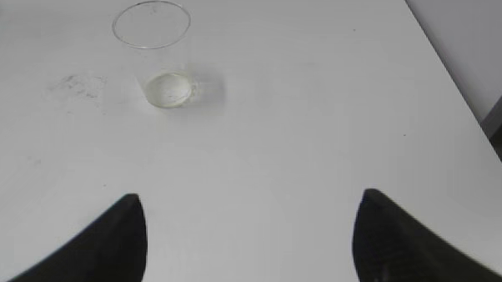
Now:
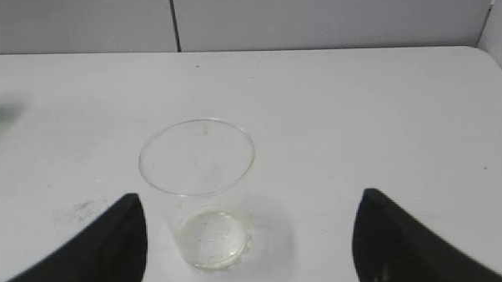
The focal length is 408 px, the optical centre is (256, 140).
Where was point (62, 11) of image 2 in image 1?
out of view
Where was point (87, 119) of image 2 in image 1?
[53, 18]
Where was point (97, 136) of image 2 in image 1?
[65, 30]
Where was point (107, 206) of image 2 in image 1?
[87, 77]
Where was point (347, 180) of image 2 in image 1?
[261, 47]
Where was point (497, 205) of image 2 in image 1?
[359, 53]
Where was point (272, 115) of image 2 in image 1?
[204, 5]
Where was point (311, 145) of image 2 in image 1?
[235, 25]
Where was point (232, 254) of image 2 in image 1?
[183, 95]
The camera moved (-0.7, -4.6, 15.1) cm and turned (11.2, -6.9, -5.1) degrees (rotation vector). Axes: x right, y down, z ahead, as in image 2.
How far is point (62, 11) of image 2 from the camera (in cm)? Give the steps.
In image 1: out of view, so can't triangulate
Estimated depth ≈ 51.2 cm
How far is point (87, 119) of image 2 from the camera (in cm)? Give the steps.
In image 1: (53, 18)
Lens distortion: small
Without the rotation = (53, 18) rotated by (-11.2, 6.9, 5.1) degrees = (125, 91)
Disparity in x = 125 - 87 = 38 px
Pixels from centre = 125 - 256 = -131 px
Depth = (focal length * move right - pixels from centre * move ahead) / disparity = (408 * (-0.7) - (-131) * 15.1) / 38 = (-285.6 - (-1978.1)) / 38 = 1692.5 / 38 = 44.5 cm
